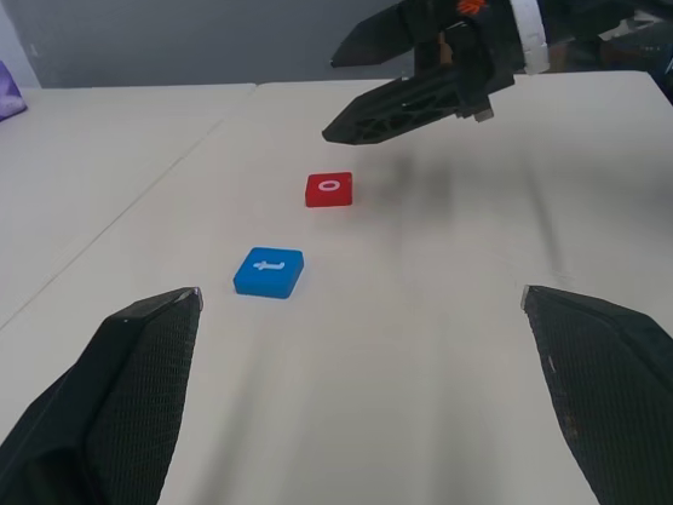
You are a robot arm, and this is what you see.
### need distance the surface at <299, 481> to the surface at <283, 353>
6.6 cm

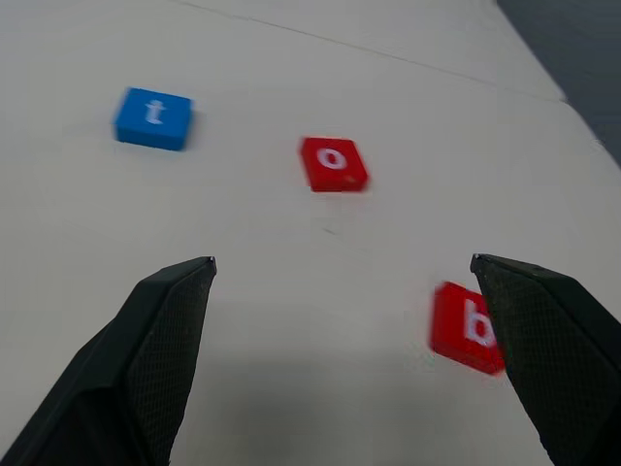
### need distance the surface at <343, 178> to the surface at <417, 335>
8.9 cm

